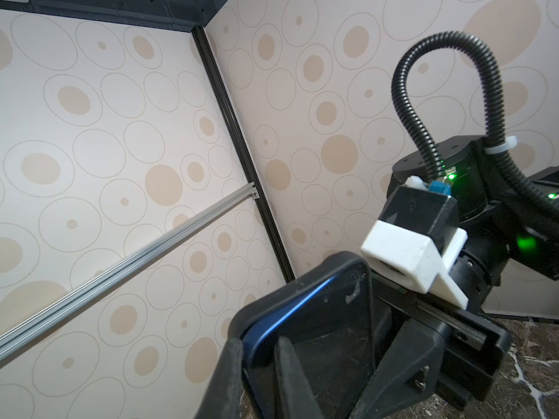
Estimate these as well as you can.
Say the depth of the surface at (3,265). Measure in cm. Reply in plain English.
Estimated at 38 cm.
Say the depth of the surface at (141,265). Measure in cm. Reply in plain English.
Estimated at 53 cm.
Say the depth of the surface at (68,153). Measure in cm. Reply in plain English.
Estimated at 47 cm.
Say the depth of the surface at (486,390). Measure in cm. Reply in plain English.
Estimated at 17 cm.
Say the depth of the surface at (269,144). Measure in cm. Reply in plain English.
Estimated at 82 cm.
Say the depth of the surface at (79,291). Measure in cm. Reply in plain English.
Estimated at 43 cm.
